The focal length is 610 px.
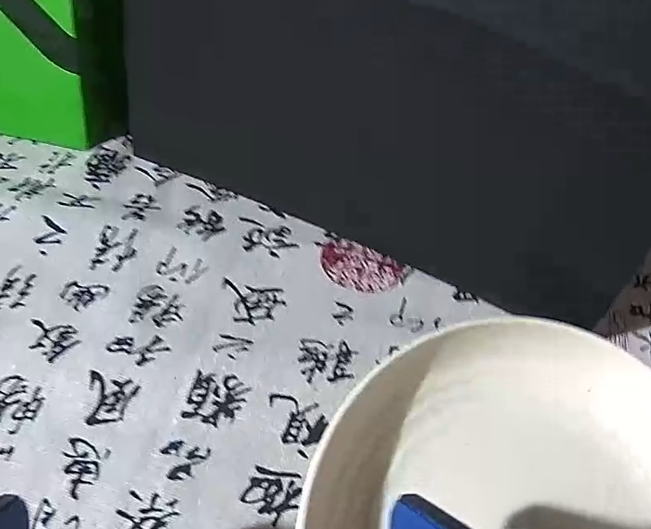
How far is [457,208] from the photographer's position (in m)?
0.266

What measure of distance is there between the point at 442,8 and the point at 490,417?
0.164m

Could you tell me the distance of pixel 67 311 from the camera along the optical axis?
0.250 m

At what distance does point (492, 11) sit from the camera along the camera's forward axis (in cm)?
20.4

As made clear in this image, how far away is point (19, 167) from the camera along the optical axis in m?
0.312

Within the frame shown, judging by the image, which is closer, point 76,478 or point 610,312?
point 76,478

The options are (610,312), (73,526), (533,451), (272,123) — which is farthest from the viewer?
(610,312)

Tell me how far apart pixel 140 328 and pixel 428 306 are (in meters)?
0.132

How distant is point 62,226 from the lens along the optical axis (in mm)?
279

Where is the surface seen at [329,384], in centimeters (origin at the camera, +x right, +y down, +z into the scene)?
(0.2, 4.8, 24.5)

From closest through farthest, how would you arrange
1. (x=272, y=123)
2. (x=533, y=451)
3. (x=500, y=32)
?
(x=500, y=32) < (x=533, y=451) < (x=272, y=123)

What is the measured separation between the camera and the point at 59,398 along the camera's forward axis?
0.219 meters

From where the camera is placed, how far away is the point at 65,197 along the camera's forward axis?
29.1 centimetres

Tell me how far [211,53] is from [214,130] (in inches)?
1.67

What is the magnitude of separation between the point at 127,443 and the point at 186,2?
0.191 m

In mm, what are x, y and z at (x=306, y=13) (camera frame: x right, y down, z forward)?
(-4, -103, 235)

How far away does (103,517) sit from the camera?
19.1 cm

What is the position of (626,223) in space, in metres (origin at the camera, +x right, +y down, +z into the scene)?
(0.126, -0.020, 0.232)

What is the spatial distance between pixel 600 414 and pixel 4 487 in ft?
0.829

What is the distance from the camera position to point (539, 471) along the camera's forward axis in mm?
234

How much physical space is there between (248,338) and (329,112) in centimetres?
10.4

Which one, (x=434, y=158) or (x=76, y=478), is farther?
(x=434, y=158)

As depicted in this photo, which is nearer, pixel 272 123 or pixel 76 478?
pixel 76 478
